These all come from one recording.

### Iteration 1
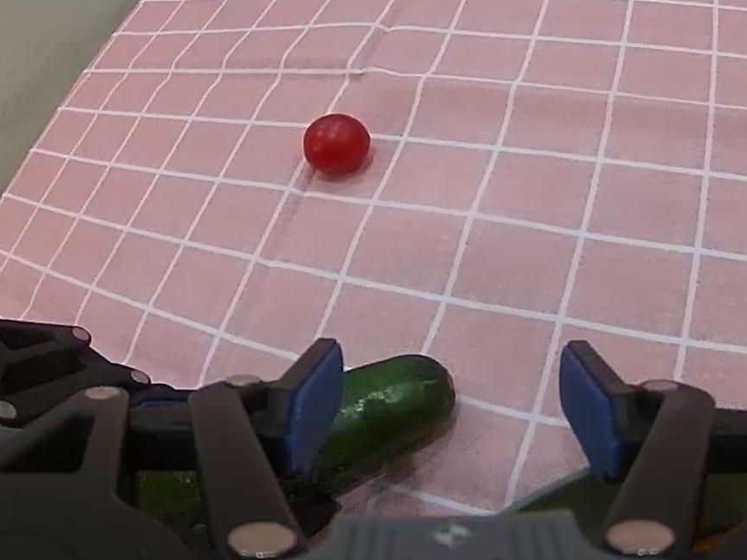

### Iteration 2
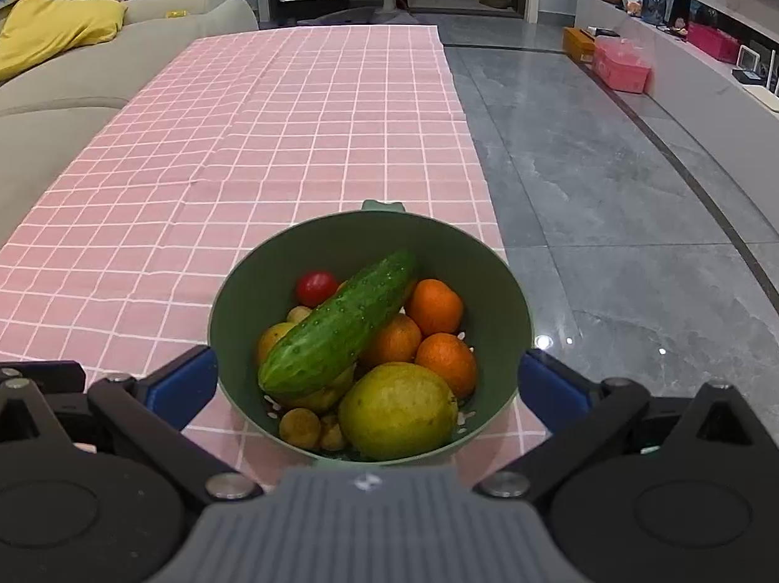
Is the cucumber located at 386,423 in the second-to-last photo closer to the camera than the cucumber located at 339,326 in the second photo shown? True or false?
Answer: True
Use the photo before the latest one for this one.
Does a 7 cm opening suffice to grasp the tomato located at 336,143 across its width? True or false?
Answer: True
